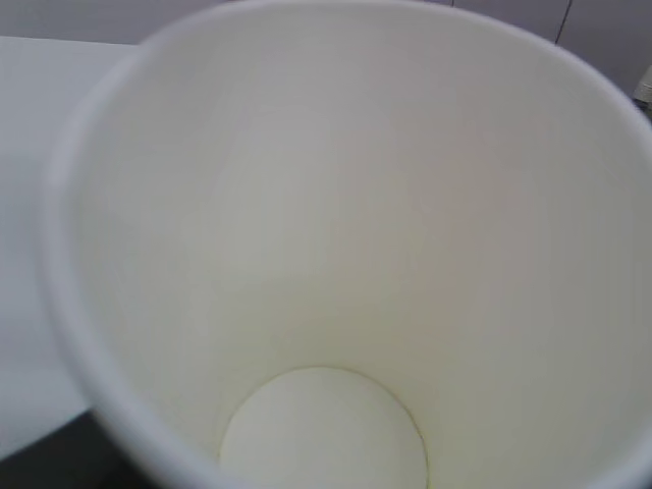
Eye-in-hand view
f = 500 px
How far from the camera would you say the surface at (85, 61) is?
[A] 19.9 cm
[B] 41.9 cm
[B] 41.9 cm
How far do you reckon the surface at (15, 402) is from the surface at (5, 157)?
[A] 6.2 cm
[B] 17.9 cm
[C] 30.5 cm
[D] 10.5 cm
[B] 17.9 cm
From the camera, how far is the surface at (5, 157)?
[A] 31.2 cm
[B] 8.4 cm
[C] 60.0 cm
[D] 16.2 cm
[A] 31.2 cm
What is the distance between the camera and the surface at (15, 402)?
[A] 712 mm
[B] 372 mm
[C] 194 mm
[C] 194 mm
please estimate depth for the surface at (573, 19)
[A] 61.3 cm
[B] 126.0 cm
[B] 126.0 cm
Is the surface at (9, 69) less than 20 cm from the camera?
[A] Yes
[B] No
[B] No
